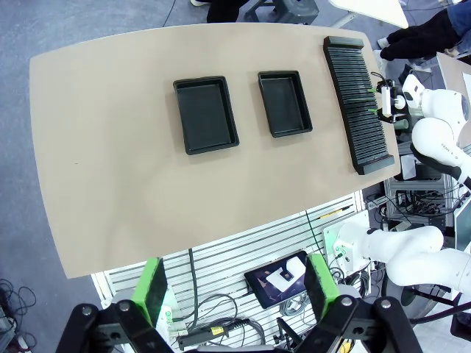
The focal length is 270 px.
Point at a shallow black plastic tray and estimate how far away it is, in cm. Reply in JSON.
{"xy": [285, 104], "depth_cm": 74.8}
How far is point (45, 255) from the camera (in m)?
1.23
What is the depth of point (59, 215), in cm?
54.5
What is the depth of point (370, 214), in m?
2.01
